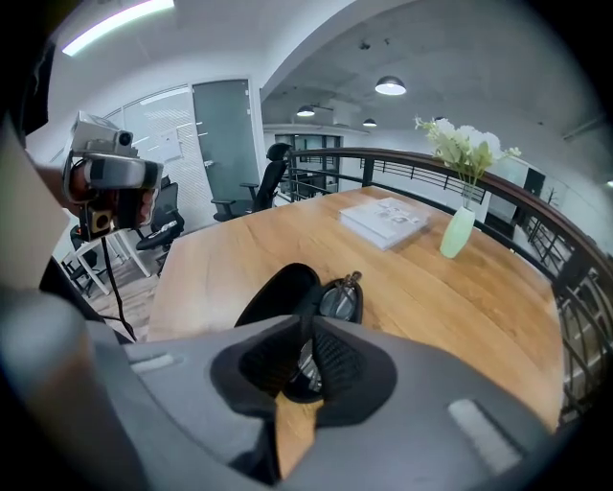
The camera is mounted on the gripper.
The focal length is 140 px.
Point (x=344, y=312) to point (x=423, y=295), how far in mm?

Approx. 172 mm

Find the depth of point (x=344, y=312). Answer in mm.

Approx. 174 mm

Okay, point (x=239, y=168) versus point (x=399, y=189): which one's closer to the camera?

Point (x=399, y=189)

Judge whether point (x=244, y=146) lies more than 940 mm away from the camera. Write 1 for yes and 0 for no.

1

Depth estimate for point (x=423, y=295), please. Answer in mm.

Approx. 216 mm

Which one is closer to the lens, point (x=314, y=259) or point (x=309, y=112), in this image?

Point (x=314, y=259)

Give an estimate of the distance between point (x=244, y=146) and point (x=239, y=168). Answer in mm.

Approx. 390 mm

How far is point (x=314, y=259) away from point (x=399, y=189) in mm?

Approx. 815 mm

